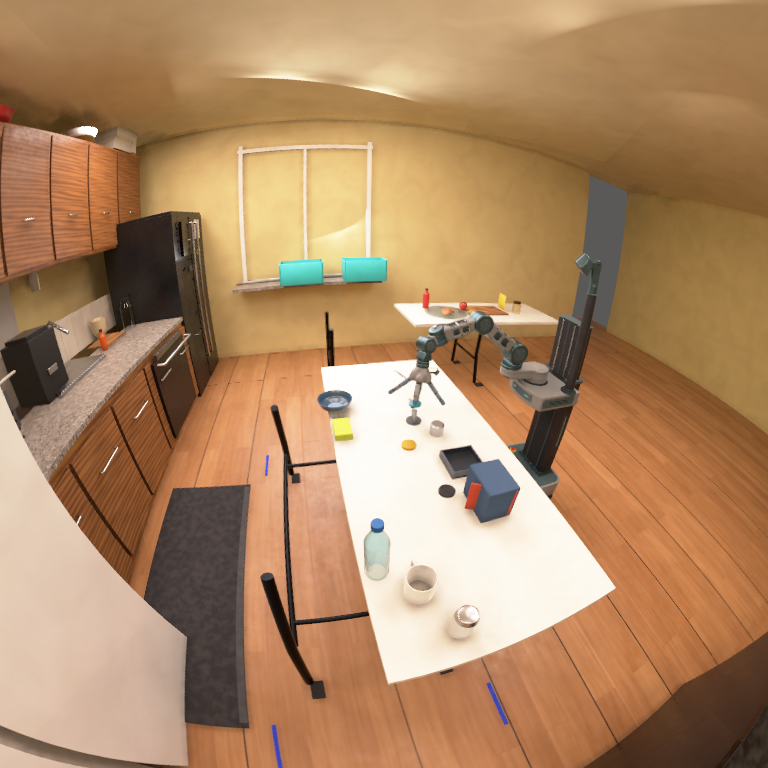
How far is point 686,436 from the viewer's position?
2538mm

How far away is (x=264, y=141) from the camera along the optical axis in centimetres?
292.2

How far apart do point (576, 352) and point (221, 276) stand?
384.7 cm

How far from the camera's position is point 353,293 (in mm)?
4102

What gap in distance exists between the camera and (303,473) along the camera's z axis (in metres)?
2.26

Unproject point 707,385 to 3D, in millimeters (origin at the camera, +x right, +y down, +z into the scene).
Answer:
(5338, 25, 3521)

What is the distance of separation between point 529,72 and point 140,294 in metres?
3.86

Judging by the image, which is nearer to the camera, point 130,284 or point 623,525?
point 623,525

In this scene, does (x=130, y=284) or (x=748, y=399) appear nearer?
(x=130, y=284)

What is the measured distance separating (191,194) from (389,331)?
10.499 ft

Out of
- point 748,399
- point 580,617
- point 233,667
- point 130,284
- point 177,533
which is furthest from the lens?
point 748,399

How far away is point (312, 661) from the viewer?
109.7 centimetres

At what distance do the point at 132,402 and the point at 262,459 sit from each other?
1.07 meters

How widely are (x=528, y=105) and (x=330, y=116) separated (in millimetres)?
2174

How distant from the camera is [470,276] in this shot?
4350mm

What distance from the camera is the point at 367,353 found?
4214 millimetres

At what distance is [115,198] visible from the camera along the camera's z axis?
1994 millimetres

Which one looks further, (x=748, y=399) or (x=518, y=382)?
(x=748, y=399)

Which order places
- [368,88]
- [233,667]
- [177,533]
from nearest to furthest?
[233,667] → [177,533] → [368,88]

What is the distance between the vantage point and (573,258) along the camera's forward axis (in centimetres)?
456.5

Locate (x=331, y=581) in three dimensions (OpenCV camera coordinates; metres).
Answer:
(-0.279, 1.051, 1.511)

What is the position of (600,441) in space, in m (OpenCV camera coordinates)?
(2.028, 0.539, 2.574)

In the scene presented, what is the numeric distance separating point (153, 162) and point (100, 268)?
4.742ft
